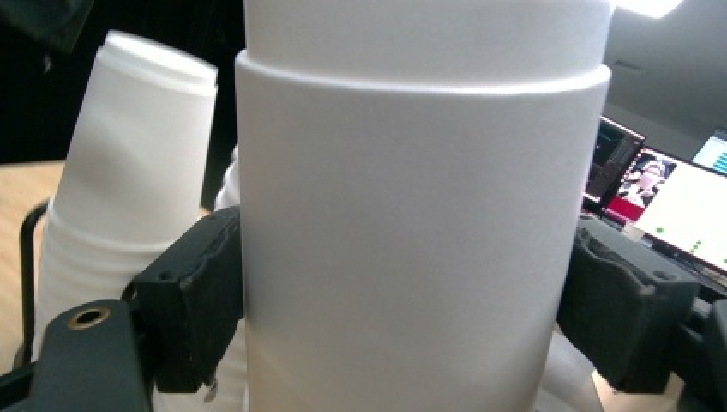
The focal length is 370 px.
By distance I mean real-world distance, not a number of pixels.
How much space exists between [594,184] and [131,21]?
75.96 inches

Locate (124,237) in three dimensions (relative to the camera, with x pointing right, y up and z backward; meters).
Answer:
(-0.139, -0.019, -0.216)

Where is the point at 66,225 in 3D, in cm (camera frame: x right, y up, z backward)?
(-16.9, -1.1, -21.1)

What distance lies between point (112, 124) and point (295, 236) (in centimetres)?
19.6

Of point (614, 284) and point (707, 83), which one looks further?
point (707, 83)

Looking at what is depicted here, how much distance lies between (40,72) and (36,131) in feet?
0.558

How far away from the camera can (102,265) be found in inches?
8.52

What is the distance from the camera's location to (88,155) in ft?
0.670

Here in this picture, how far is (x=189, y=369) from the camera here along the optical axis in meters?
0.059

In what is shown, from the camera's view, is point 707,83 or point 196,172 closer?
point 196,172

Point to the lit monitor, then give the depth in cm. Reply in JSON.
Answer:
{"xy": [678, 213], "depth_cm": 157.8}

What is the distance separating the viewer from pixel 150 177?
0.691ft

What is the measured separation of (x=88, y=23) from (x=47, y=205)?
43.41 inches

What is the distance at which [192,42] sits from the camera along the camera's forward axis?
1.270 meters

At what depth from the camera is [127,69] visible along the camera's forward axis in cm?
19.4

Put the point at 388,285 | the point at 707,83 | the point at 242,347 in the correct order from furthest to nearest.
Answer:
the point at 707,83, the point at 242,347, the point at 388,285

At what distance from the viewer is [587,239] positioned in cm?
7.7

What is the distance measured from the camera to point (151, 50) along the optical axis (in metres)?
0.207
